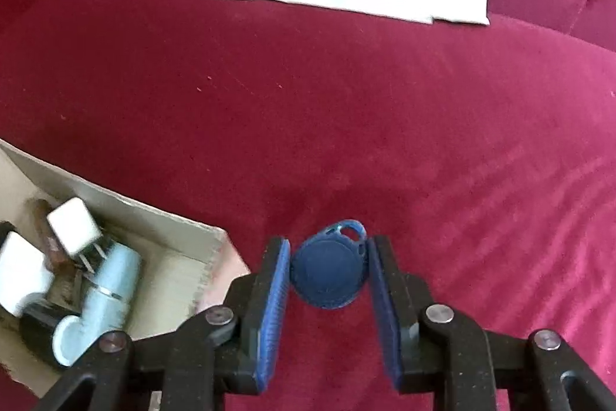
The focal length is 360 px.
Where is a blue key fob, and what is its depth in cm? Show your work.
Pixel: (330, 275)
Edges: (328, 226), (330, 310)
Span in the image = √((330 - 328)² + (310 - 226)²) = 84 px
True span ≈ 3.0 cm
Depth = focal length × true span / span in the image = 360 × 3.0 / 84 = 12.9 cm
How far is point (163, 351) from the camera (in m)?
0.065
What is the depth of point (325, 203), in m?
0.235
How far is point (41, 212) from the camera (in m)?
0.197
